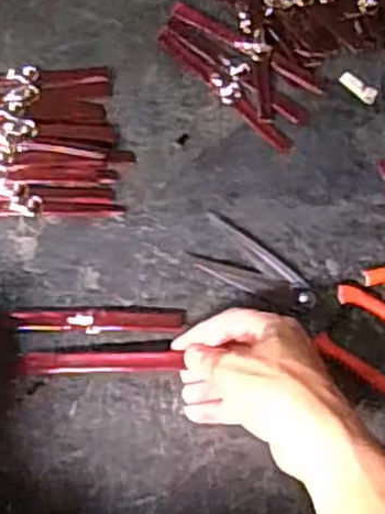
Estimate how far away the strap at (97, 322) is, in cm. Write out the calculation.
Endpoints: (12, 322), (185, 319)
Real size ≈ 12.4 cm
Apparent size = √((185 - 12)² + (322 - 319)²) = 173 px
Focal length ≈ 780 px
Distance = focal length × real size / apparent size = 780 × 12.4 / 173 = 55.9 cm
